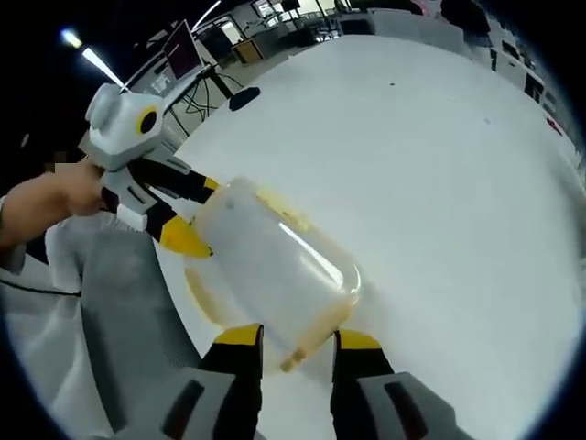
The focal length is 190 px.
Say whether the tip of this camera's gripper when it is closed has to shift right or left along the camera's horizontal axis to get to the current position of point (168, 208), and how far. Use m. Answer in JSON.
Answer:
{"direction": "left", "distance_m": 0.123}

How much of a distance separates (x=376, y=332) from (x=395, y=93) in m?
0.399

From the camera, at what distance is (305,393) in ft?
0.500

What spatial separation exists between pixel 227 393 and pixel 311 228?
0.191 meters

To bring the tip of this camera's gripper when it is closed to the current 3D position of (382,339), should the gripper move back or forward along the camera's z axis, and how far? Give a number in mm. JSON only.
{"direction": "forward", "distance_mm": 24}

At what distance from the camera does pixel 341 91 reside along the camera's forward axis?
316mm

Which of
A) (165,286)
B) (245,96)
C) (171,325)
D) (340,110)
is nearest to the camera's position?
(171,325)

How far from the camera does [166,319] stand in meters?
0.263

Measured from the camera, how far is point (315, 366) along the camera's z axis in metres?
0.163

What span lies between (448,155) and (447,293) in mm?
185

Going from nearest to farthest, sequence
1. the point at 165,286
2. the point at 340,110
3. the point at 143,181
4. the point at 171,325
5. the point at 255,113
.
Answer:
1. the point at 143,181
2. the point at 171,325
3. the point at 340,110
4. the point at 165,286
5. the point at 255,113

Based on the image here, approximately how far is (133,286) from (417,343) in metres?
0.448

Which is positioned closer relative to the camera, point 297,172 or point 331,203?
point 331,203

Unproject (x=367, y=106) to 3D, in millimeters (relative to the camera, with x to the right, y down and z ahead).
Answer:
(131, -225, 271)

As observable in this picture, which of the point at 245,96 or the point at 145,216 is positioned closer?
the point at 145,216

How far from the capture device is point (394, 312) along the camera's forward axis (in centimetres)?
15.7

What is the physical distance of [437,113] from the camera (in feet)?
0.707

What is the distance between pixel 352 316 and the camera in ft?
0.561

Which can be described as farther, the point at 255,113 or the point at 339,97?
the point at 255,113

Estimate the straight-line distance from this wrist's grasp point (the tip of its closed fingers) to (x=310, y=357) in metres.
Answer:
0.083

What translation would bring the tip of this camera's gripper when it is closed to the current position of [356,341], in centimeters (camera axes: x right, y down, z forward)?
(2.3, 0.4, -3.8)

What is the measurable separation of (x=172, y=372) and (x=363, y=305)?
0.279 meters

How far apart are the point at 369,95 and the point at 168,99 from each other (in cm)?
68.6

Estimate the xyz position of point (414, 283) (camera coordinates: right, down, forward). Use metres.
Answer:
(0.119, 0.050, 0.159)

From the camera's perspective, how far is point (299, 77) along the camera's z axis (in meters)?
0.409

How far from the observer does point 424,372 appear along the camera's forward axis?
11.8cm

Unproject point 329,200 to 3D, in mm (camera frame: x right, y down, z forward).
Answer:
(43, -40, 230)
